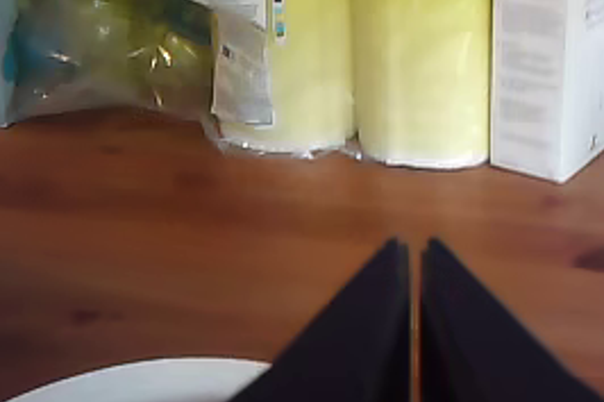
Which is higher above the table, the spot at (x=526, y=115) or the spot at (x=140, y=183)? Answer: spot at (x=526, y=115)
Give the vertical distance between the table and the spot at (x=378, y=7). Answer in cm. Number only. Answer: 10.8
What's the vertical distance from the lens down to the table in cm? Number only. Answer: 27.9
